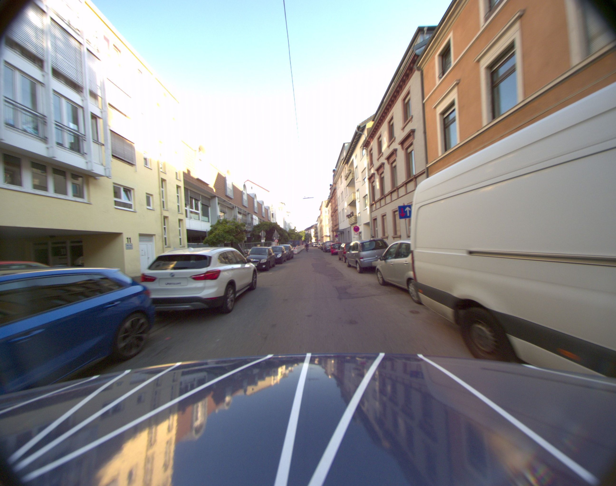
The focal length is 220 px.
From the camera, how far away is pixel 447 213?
292 centimetres

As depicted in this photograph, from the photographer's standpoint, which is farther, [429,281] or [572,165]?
[429,281]

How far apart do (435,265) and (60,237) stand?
56.5 ft

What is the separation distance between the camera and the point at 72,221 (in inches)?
384

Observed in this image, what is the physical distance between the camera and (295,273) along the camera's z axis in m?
12.0

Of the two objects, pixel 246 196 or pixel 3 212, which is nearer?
pixel 3 212

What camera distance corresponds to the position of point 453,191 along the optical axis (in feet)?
9.29

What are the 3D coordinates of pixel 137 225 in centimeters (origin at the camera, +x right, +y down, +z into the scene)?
(-1068, -127, 1344)

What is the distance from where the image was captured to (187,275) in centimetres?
452

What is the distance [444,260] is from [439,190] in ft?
3.29

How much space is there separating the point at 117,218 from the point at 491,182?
16.0 m

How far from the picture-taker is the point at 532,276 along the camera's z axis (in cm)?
186

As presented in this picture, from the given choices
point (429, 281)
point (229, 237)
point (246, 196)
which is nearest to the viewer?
point (429, 281)

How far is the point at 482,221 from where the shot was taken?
2346 millimetres

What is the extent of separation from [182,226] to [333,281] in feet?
49.9

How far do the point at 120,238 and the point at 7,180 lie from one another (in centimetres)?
489

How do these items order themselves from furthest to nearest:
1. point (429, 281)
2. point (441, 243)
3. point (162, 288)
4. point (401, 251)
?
point (401, 251)
point (162, 288)
point (429, 281)
point (441, 243)

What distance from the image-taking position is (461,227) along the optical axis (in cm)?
267

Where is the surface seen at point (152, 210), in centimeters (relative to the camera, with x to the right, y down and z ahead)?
(-1077, -240, 1490)

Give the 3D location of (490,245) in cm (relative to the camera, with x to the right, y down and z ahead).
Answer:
(188, 1, 224)

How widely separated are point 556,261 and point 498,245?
496mm

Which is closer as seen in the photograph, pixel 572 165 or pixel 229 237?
pixel 572 165

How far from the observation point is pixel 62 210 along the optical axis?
937 centimetres
